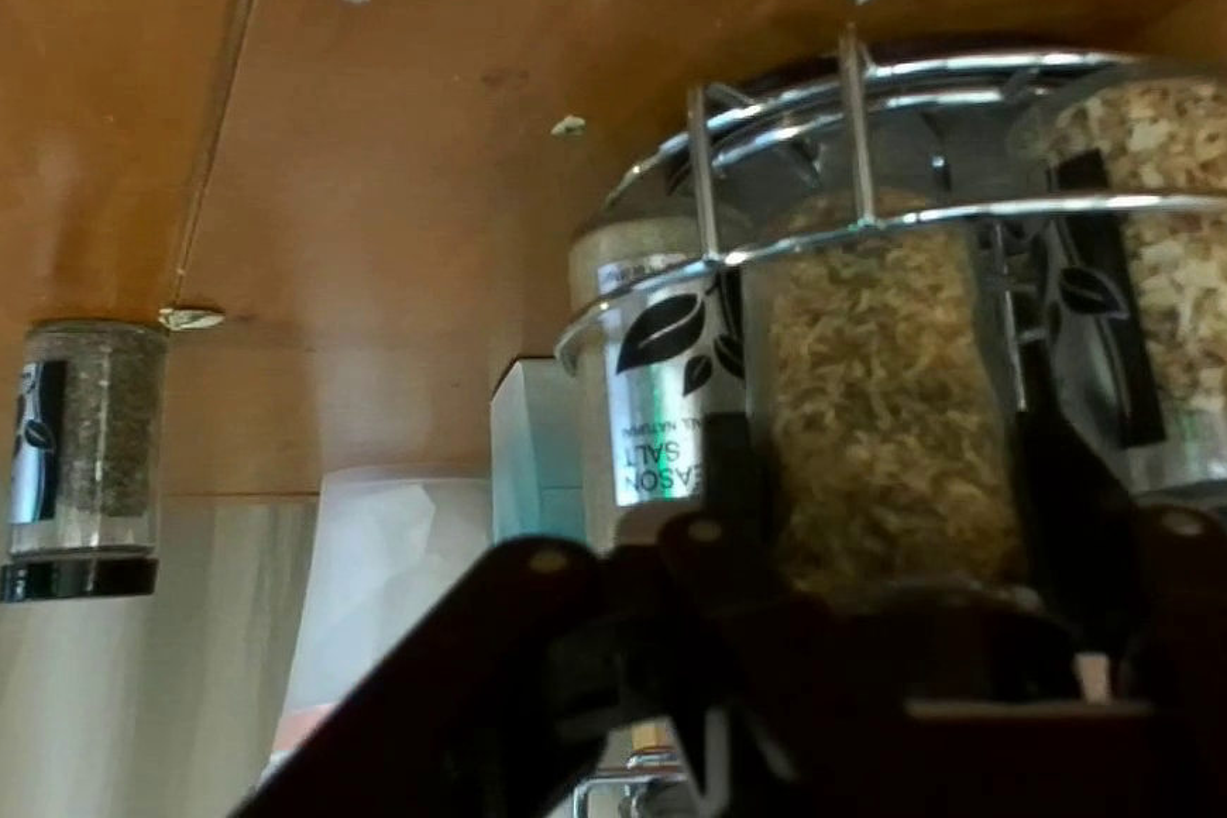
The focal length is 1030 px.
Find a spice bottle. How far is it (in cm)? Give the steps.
Location: (95, 361)
Opposite edges: (76, 597), (89, 320)
Apparent span = √((89 − 76)² + (597 − 320)²) = 277 px
Real span ≈ 9.0 cm
Distance from the camera = focal length × real span ÷ apparent span = 1030 × 9.0 ÷ 277 = 33.5 cm
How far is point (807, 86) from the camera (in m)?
0.195
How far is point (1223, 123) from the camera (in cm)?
18.4
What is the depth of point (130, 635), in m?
1.257
